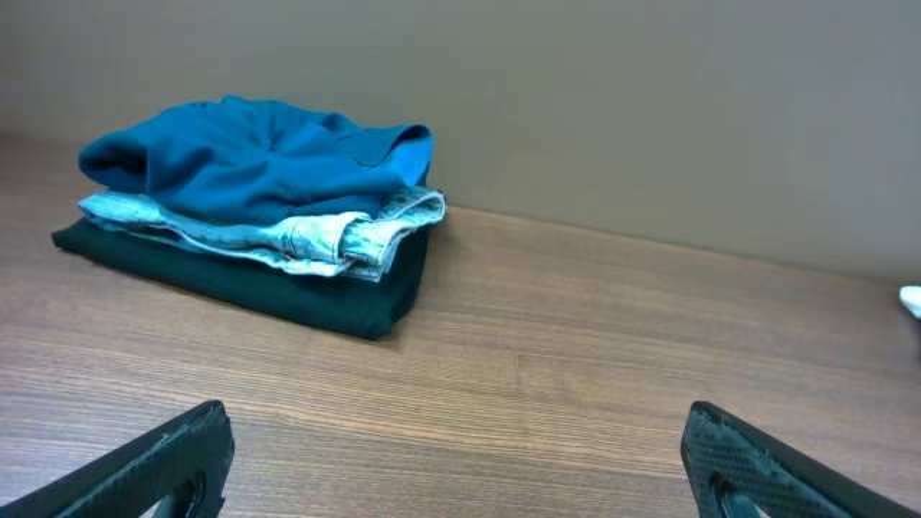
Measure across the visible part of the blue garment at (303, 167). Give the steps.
True size ≈ 26.8 cm
Edge pixels: (88, 146), (423, 179)
Apparent size = √((423 − 88)² + (179 − 146)²) = 337 px
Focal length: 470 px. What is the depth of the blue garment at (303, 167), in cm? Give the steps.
Distance = focal length × true size ÷ apparent size = 470 × 26.8 ÷ 337 = 37.4 cm
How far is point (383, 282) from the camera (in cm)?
39.9
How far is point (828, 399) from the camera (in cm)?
41.5
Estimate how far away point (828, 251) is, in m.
0.662
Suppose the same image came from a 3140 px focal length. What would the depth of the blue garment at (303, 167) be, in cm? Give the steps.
Distance = focal length × true size ÷ apparent size = 3140 × 26.8 ÷ 337 = 249.7 cm
